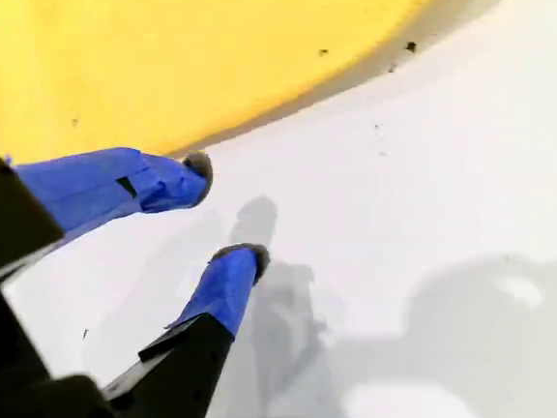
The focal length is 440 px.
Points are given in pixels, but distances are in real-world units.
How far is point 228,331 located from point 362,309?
5.2 cm

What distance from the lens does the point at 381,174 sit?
13.9 centimetres

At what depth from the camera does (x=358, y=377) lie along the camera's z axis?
0.142 metres

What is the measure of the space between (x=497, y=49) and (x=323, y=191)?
0.218ft

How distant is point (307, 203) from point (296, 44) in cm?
5.4

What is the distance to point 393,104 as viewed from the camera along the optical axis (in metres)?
0.138

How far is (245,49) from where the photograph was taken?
0.157 metres

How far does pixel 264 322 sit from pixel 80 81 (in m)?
0.143

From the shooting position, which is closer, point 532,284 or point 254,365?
point 532,284

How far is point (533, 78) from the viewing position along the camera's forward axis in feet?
0.385

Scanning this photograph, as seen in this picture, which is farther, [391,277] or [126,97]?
[126,97]

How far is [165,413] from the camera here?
0.263ft

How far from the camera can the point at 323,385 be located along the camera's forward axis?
0.487 feet

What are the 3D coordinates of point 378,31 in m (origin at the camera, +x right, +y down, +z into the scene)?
(0.030, -0.054, 0.132)

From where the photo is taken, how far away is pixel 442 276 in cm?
12.8

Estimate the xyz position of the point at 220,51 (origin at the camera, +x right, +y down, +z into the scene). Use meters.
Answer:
(-0.021, -0.058, 0.163)

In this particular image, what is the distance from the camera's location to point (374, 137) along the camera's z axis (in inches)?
5.53

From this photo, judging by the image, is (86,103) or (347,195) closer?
(347,195)

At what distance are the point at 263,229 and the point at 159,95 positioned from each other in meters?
0.072

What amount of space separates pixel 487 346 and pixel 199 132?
12.3 centimetres

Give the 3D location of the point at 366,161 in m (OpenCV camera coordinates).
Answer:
(0.029, -0.016, 0.142)
